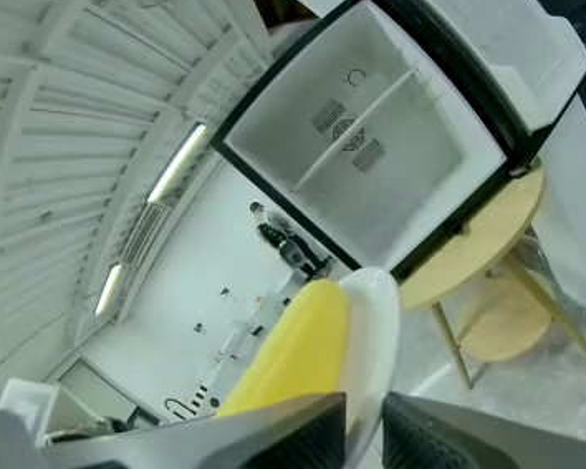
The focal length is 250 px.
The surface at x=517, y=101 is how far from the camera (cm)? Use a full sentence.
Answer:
The distance between the lens and the surface at x=517, y=101 is 31.9 centimeters.
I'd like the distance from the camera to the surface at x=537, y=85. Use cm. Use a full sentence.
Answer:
From the lens, the surface at x=537, y=85 is about 28.8 centimeters away.
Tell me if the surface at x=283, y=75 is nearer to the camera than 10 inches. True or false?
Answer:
false
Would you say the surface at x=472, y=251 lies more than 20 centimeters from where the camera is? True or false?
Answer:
true
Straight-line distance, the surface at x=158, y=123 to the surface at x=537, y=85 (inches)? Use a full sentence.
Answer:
The segment joining the surface at x=158, y=123 and the surface at x=537, y=85 has a length of 133.4 inches.
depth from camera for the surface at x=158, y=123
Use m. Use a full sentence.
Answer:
The surface at x=158, y=123 lies at roughly 2.845 meters from the camera.
